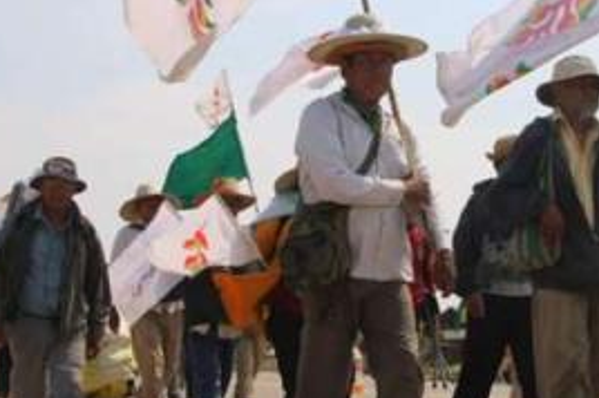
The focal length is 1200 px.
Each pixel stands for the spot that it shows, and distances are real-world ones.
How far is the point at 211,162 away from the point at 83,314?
4.08 m

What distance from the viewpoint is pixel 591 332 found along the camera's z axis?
5.90 meters

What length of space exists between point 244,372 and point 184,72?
548cm

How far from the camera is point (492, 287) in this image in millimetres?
7463

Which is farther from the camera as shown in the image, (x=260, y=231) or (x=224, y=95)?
(x=224, y=95)

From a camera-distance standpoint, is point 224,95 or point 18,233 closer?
point 18,233

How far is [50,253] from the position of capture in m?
6.71

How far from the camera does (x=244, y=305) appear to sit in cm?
649

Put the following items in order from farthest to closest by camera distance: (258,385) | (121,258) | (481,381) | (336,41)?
(258,385) → (121,258) → (481,381) → (336,41)

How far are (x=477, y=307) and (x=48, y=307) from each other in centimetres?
243

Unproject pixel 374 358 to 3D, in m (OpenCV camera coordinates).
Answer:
(0.31, 0.67, 5.02)

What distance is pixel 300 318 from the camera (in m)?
7.21

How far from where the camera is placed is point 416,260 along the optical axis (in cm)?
687

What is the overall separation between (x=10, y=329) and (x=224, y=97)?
20.2 ft

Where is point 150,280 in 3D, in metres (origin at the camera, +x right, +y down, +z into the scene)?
(-1.09, 0.60, 8.86)

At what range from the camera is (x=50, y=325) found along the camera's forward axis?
6.64 metres

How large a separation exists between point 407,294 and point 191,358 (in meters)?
3.58

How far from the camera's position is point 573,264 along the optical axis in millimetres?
5739

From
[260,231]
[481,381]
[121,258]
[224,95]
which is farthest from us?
[224,95]

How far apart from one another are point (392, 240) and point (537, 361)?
131 centimetres

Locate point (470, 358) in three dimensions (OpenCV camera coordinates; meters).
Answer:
(1.09, 1.02, 7.59)

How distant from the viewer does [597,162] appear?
591cm

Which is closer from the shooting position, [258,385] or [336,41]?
[336,41]
